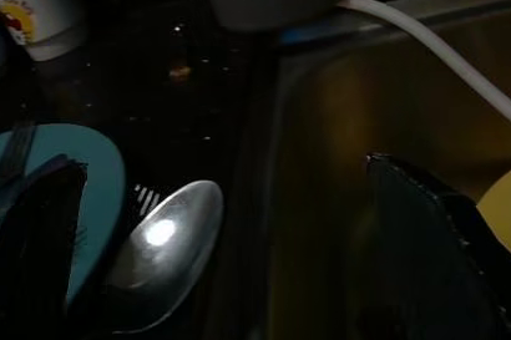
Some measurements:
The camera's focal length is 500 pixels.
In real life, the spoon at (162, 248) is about 6 cm long.
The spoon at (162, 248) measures 3 cm across.
